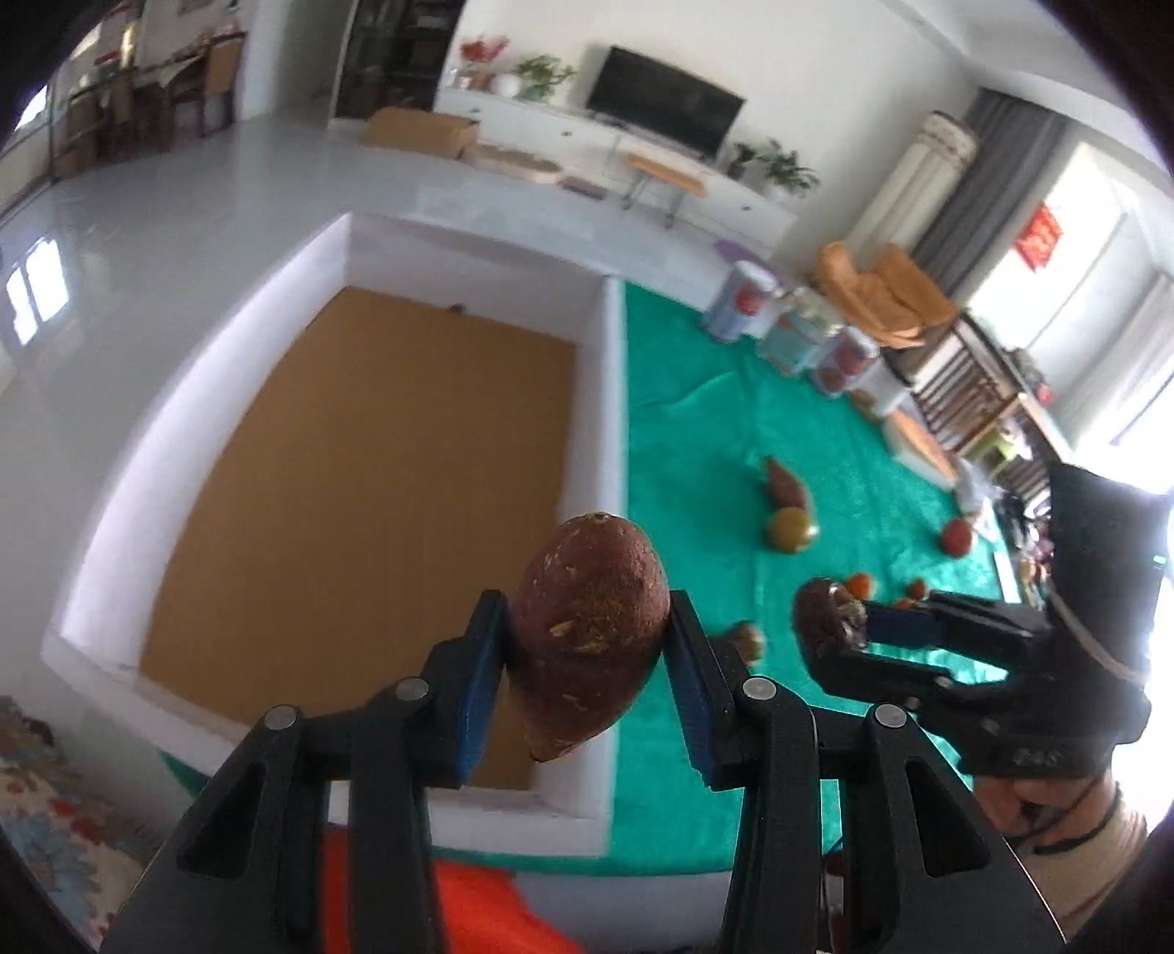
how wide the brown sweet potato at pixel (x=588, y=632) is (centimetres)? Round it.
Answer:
4
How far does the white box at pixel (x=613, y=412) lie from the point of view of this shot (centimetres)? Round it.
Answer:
31
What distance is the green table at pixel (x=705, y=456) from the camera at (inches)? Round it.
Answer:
18
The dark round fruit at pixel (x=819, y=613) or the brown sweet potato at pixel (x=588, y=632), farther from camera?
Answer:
dark round fruit
